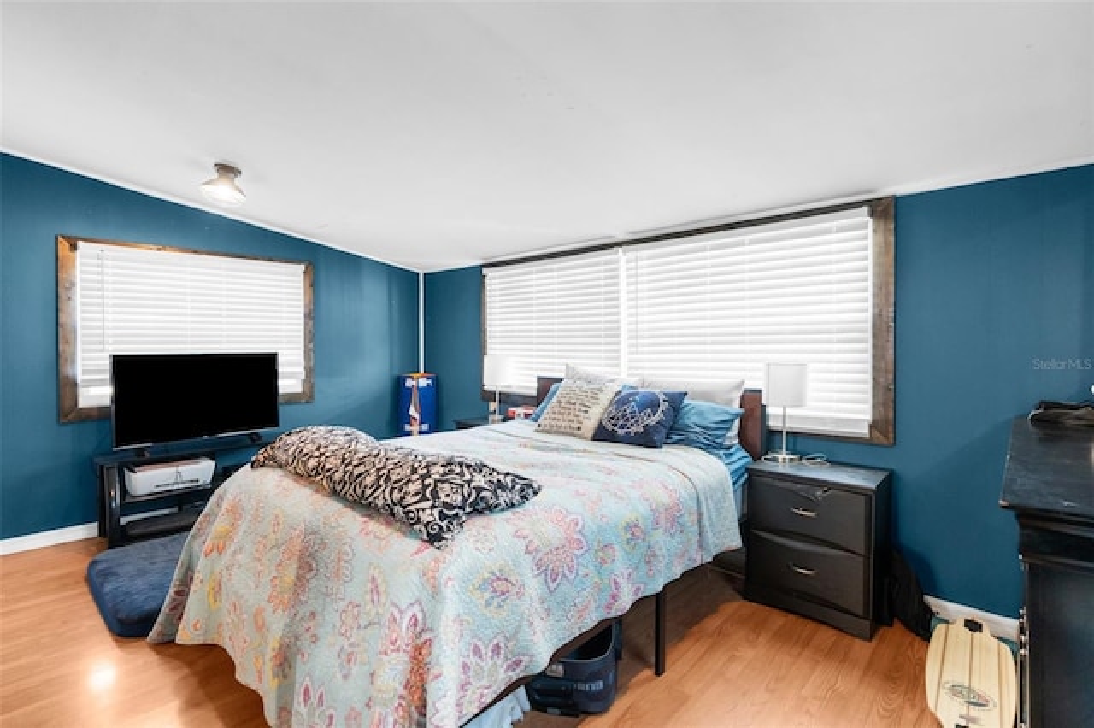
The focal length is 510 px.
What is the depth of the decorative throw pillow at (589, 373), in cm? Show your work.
Opposite edges: (564, 372), (615, 379)
Physical size: about 36.9 cm
Size in the image = sqrt((615 - 564)^2 + (379 - 372)^2) = 51 px
Depth = focal length * physical size / size in the image = 510 * 36.9 / 51 = 369.0 cm
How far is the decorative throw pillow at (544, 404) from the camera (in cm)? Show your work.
Opposite edges: (559, 381), (532, 421)
Physical size: about 34.3 cm
Size in the image = sqrt((559 - 532)^2 + (421 - 381)^2) = 48 px
Depth = focal length * physical size / size in the image = 510 * 34.3 / 48 = 364.4 cm
